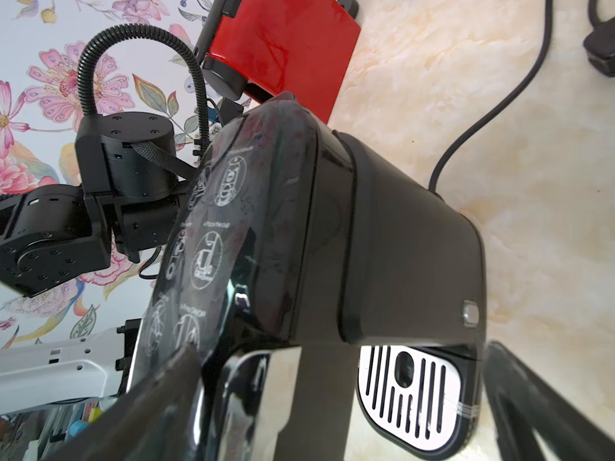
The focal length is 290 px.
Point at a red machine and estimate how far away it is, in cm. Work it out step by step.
Position in the image: (278, 37)
Opposite edges: (211, 8), (349, 57)
Size in pixels = √((349 - 211)² + (57 - 8)²) = 146 px
Physical size ≈ 21.5 cm
Depth = focal length × physical size / size in pixels = 290 × 21.5 / 146 = 42.7 cm
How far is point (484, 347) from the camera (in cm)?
25.1
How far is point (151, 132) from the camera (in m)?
0.240
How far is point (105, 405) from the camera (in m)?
0.379
